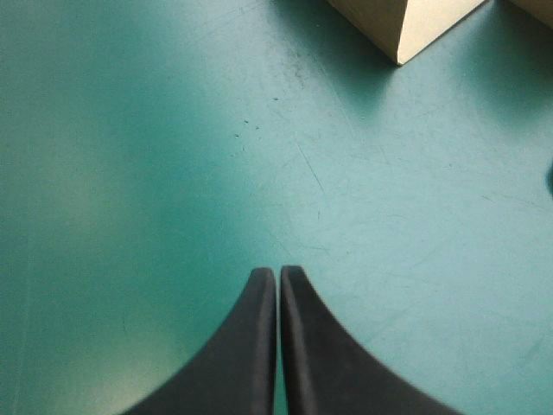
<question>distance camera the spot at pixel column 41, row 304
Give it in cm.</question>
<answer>29.4 cm</answer>
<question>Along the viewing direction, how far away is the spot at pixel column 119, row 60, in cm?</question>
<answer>36.1 cm</answer>
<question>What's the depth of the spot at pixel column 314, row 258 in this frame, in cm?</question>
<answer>28.9 cm</answer>
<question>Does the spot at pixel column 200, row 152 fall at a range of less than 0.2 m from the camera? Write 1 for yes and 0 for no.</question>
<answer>0</answer>
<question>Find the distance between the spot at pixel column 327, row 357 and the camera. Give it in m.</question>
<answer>0.074 m</answer>
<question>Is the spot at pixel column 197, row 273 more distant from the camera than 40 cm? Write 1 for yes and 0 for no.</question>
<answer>0</answer>
